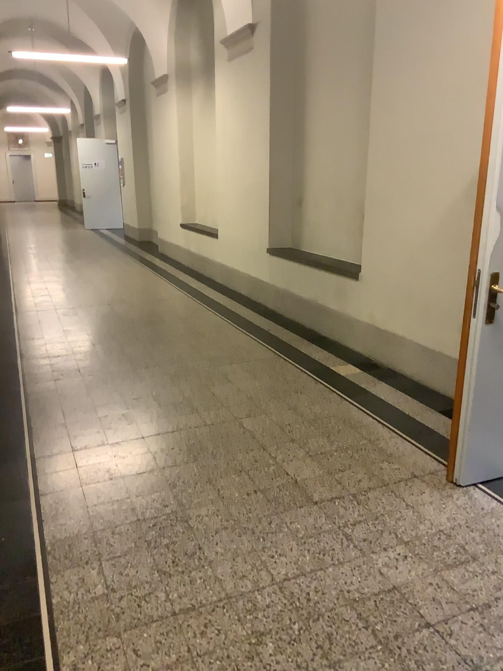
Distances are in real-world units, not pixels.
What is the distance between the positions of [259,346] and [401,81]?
2.39 metres

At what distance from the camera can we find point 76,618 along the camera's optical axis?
195 cm

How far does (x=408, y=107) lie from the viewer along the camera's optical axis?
12.9 ft

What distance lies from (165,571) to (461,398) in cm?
155

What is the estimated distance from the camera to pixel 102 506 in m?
2.60

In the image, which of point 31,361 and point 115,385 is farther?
point 31,361

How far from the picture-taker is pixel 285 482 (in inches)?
110

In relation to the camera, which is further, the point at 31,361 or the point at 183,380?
the point at 31,361

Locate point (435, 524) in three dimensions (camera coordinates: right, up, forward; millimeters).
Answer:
(821, -872, 2473)

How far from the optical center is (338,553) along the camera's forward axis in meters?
2.29

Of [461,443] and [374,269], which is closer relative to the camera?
[461,443]

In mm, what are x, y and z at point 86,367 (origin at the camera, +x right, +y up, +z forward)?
(-1303, -308, 4418)

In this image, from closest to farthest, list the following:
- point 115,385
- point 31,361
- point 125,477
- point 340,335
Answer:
point 125,477, point 115,385, point 31,361, point 340,335

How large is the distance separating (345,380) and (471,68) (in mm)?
2221

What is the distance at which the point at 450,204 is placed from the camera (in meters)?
3.65

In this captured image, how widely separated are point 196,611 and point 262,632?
0.25 m

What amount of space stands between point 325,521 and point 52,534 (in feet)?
3.91

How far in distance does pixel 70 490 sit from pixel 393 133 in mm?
3267

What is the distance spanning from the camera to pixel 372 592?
2.08m

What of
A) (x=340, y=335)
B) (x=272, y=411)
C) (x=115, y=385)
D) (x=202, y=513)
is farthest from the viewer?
(x=340, y=335)

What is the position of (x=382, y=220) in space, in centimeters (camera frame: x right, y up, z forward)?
(103, 85, 436)

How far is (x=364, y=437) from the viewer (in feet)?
10.8

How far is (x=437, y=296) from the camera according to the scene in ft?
12.8
